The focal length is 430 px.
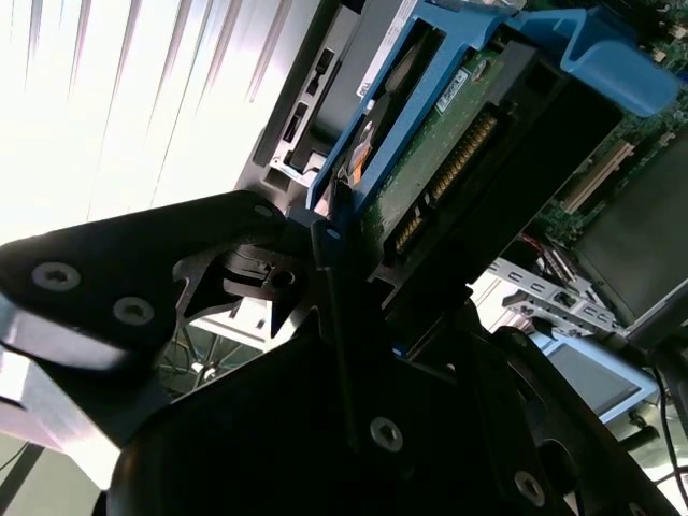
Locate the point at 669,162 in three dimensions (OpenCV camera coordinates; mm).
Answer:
(319, -91, 411)

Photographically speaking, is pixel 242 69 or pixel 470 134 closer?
pixel 470 134

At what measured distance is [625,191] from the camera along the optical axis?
443 millimetres

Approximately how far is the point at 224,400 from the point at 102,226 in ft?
0.14

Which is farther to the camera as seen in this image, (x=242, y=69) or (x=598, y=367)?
(x=598, y=367)

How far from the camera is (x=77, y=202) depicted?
485 millimetres

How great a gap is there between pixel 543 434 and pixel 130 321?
0.10 m

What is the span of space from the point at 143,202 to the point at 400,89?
412 millimetres

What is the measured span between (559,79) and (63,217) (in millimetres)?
555

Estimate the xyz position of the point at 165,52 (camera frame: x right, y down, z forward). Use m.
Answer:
(-0.167, -0.191, 0.396)

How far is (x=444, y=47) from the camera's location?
12.9cm

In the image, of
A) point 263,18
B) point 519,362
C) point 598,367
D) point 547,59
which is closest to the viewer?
point 547,59

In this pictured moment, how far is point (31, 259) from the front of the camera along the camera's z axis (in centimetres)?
6.9

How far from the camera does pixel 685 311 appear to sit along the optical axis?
1.094 ft

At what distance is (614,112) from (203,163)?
16.86 inches

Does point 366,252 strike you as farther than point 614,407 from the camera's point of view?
No

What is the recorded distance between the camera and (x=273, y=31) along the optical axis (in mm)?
386

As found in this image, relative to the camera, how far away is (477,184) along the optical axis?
0.10 metres

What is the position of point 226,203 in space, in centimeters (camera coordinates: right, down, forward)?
(-2.9, -1.3, 10.6)

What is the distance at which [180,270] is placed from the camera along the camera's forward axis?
87 mm

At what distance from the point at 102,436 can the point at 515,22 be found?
12.1cm

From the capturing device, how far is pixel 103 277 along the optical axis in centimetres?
7.3

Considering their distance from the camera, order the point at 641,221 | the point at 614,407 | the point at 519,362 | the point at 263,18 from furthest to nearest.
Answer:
the point at 614,407
the point at 641,221
the point at 263,18
the point at 519,362
